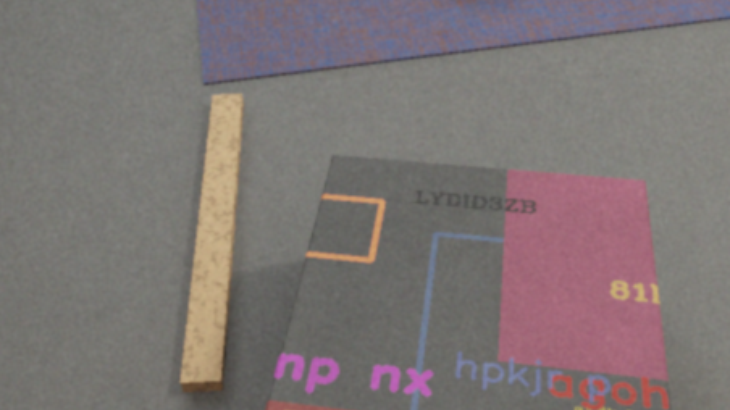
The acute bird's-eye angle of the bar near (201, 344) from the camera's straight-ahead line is 2 deg.
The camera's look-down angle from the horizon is 44 deg.
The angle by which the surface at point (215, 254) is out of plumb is 90 deg.
